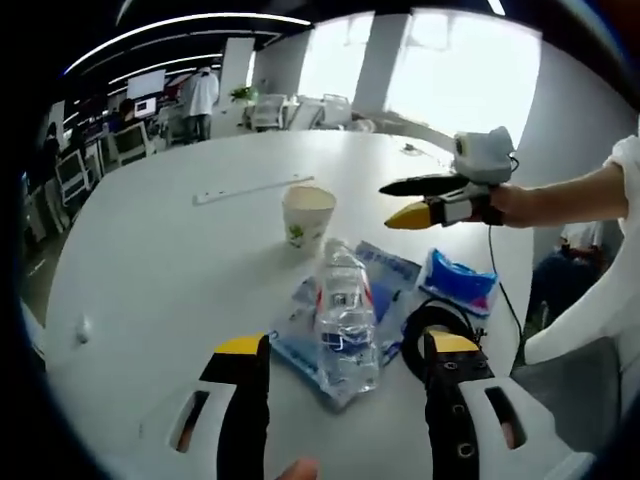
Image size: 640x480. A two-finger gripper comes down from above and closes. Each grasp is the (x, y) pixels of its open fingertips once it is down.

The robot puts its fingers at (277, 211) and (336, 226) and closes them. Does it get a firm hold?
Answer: Yes

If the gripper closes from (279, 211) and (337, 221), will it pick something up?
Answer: Yes

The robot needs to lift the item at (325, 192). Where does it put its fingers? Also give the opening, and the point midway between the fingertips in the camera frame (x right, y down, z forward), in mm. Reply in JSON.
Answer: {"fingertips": [[275, 213], [339, 218]], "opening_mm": 90, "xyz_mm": [-47, -43, 292]}

